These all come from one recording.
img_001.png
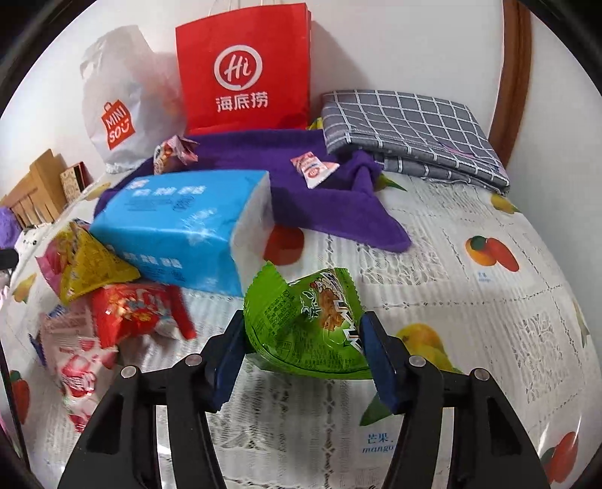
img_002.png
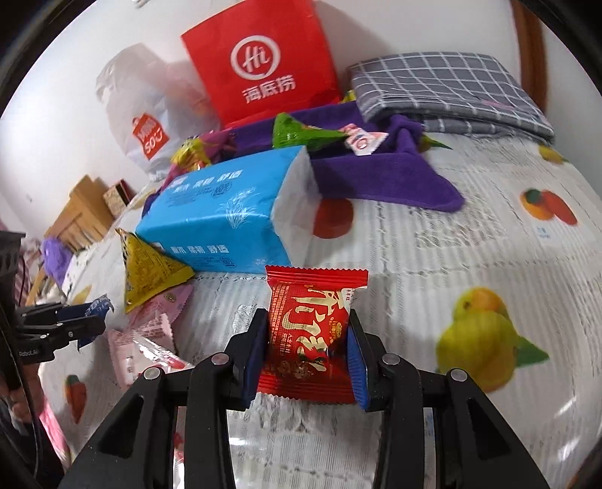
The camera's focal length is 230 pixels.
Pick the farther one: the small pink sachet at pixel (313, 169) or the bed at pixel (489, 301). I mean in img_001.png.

The small pink sachet.

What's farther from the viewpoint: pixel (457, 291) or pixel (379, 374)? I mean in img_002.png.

Pixel (457, 291).

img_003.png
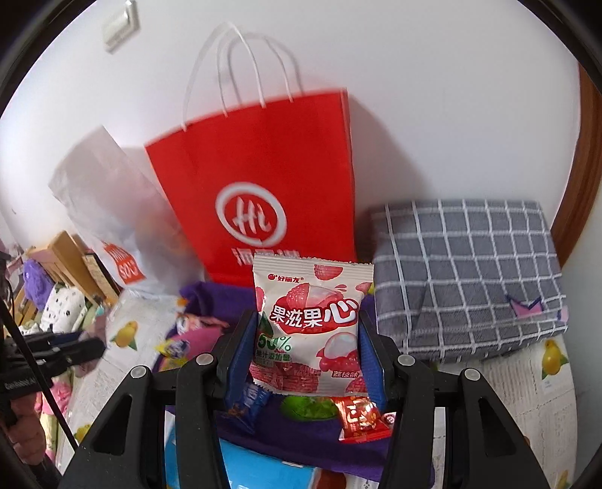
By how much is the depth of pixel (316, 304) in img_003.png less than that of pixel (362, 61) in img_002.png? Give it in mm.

216 mm.

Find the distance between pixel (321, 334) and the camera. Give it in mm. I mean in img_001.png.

98 mm.

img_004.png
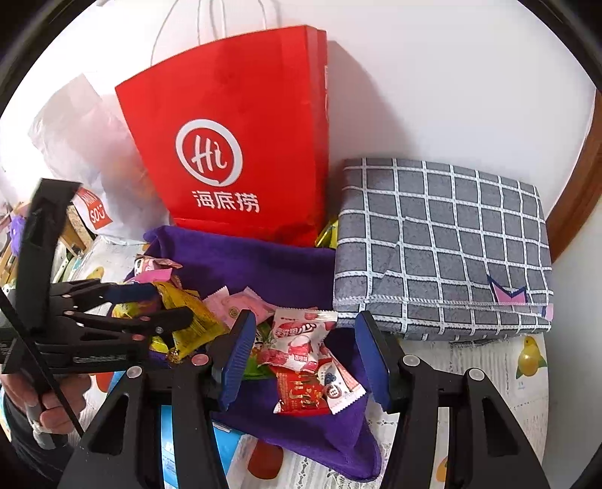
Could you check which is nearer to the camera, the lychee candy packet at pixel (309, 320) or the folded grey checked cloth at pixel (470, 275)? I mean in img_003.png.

The lychee candy packet.

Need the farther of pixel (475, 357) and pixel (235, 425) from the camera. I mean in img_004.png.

Pixel (475, 357).

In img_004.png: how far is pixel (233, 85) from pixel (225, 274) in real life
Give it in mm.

228 mm.

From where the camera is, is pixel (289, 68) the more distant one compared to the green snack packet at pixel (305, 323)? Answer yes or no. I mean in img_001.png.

Yes.

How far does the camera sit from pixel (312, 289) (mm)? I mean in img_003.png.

117 mm.

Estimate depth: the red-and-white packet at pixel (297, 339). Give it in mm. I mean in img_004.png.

188 mm.

